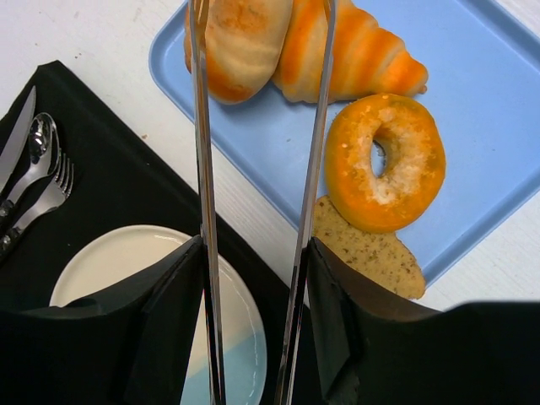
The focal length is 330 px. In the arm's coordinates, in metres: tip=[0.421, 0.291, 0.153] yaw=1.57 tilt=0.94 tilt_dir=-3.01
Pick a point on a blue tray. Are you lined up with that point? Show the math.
Blue tray: pixel (481, 56)
Going straight down, the gripper lands at: (291, 233)
Offset right in the picture ~ 0.146 m
Offset up in the picture ~ 0.134 m
Picture right, in the arm's axes = (cos(yaw), sin(yaw)) = (cos(1.57), sin(1.57)) = (0.001, 1.000)
Picture up, in the arm's axes = (-sin(yaw), cos(yaw)) = (-1.000, 0.001)
Move = offset right * picture right + offset up * picture up = 0.146 * (0.001, 1.000) + 0.134 * (-1.000, 0.001) = (-0.134, 0.146) m
New position = tip + move = (0.421, 0.291) + (-0.134, 0.146) = (0.287, 0.437) m
Length of the move = sqrt((-0.134)**2 + 0.146**2) = 0.198 m
Lined up (within 0.02 m)? 0.198 >= 0.02, so no
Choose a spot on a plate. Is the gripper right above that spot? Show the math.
Plate: pixel (128, 249)
Going straight down, the gripper lands at: (291, 233)
Offset right in the picture ~ -0.143 m
Offset up in the picture ~ -0.016 m
Picture right, in the arm's axes = (cos(yaw), sin(yaw)) = (cos(1.57), sin(1.57)) = (0.001, 1.000)
Picture up, in the arm's axes = (-sin(yaw), cos(yaw)) = (-1.000, 0.001)
Move = offset right * picture right + offset up * picture up = -0.143 * (0.001, 1.000) + (-0.016) * (-1.000, 0.001) = (0.016, -0.143) m
New position = tip + move = (0.421, 0.291) + (0.016, -0.143) = (0.437, 0.148) m
Length of the move = sqrt(0.016**2 + (-0.143)**2) = 0.144 m
Lined up (within 0.02 m)? 0.144 >= 0.02, so no
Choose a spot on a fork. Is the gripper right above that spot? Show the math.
Fork: pixel (59, 189)
Going straight down, the gripper lands at: (291, 233)
Offset right in the picture ~ -0.216 m
Offset up in the picture ~ 0.038 m
Picture right, in the arm's axes = (cos(yaw), sin(yaw)) = (cos(1.57), sin(1.57)) = (0.001, 1.000)
Picture up, in the arm's axes = (-sin(yaw), cos(yaw)) = (-1.000, 0.001)
Move = offset right * picture right + offset up * picture up = -0.216 * (0.001, 1.000) + 0.038 * (-1.000, 0.001) = (-0.038, -0.216) m
New position = tip + move = (0.421, 0.291) + (-0.038, -0.216) = (0.383, 0.075) m
Length of the move = sqrt((-0.038)**2 + (-0.216)**2) = 0.219 m
Lined up (within 0.02 m)? 0.219 >= 0.02, so no
